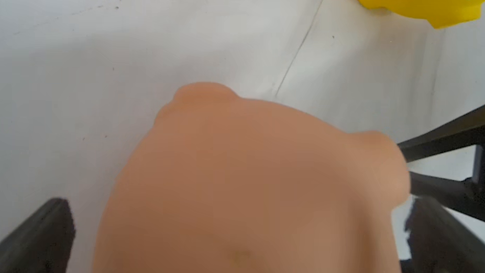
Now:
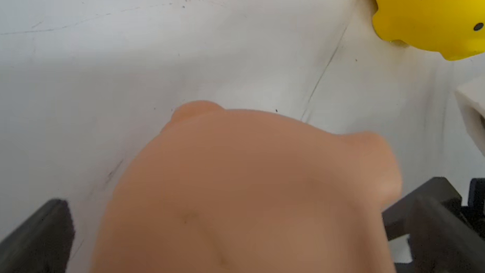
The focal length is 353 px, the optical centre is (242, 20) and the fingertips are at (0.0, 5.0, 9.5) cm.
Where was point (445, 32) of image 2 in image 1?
[434, 1]
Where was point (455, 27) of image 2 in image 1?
out of view
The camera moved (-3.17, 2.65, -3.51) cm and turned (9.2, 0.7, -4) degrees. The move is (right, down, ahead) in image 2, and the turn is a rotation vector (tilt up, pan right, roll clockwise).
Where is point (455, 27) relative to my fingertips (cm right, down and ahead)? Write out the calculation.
In image 1: out of view, so can't triangulate
Estimated depth: about 26.5 cm
Right of the camera = (x - centre x) * depth / focal length = (455 - 242) * 26.5 / 353 = 16.0 cm
Down from the camera = (y - centre y) * depth / focal length = (27 - 20) * 26.5 / 353 = 0.5 cm
Offset = (right, down, depth) - fingertips = (16.0, 0.5, 26.5) - (0.0, 5.0, 9.5) = (16.0, -4.5, 17.0) cm
Between the fingers? no
